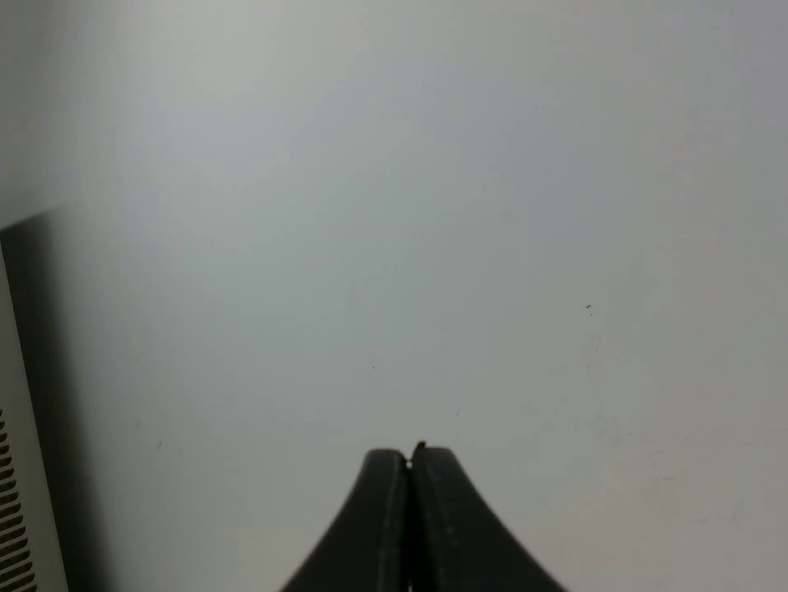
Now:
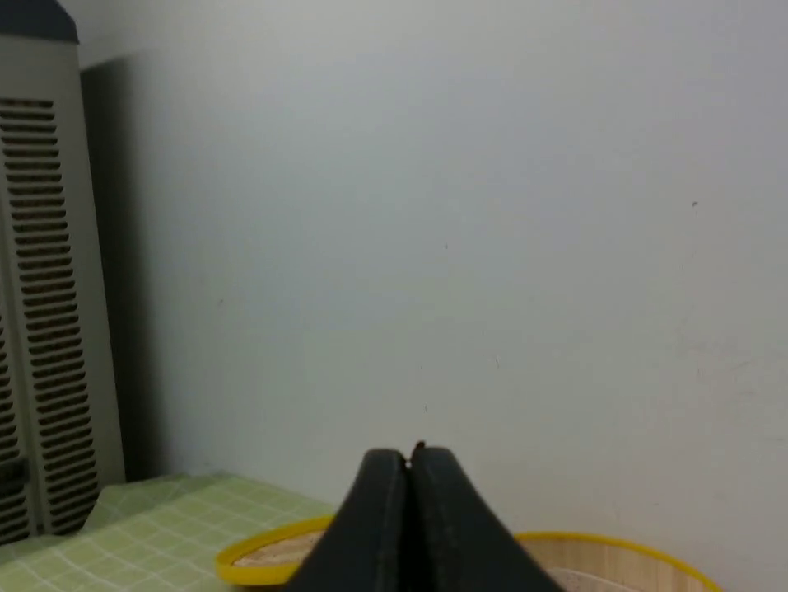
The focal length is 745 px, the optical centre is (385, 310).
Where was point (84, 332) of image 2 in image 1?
[23, 495]
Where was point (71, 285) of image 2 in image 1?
[5, 450]
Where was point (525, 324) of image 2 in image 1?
[461, 434]
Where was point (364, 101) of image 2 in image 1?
[281, 240]
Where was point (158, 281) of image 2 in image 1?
[96, 431]
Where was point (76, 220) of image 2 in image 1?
[5, 383]
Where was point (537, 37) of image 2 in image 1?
[431, 172]
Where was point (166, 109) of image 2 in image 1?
[90, 262]
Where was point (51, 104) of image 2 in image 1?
out of view
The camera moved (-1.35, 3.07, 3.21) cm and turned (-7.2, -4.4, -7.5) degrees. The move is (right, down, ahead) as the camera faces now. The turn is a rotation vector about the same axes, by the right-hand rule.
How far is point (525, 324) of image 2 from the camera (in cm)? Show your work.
In image 1: (461, 434)
Lens distortion: small
With the camera's turn undone = (461, 434) rotated by (7.2, 4.4, 7.5) degrees = (507, 353)
Shift in y = 353 - 324 = 29 px
Pixels from centre = 353 - 310 = 43 px
Depth = (focal length * move down - pixels from centre * move ahead) / shift = (745 * 3.07 - 43 * 3.21) / 29 = (2287.15 - 138.03) / 29 = 2149.12 / 29 = 74.1 cm
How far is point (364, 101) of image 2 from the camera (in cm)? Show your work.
In image 1: (281, 240)
Lens distortion: small
With the camera's turn undone = (281, 240) rotated by (7.2, 4.4, 7.5) degrees = (353, 135)
Shift in y = 135 - 101 = 34 px
Pixels from centre = 135 - 310 = -175 px
Depth = (focal length * move down - pixels from centre * move ahead) / shift = (745 * 3.07 - (-175) * 3.21) / 34 = (2287.15 - (-561.75)) / 34 = 2848.9 / 34 = 83.8 cm
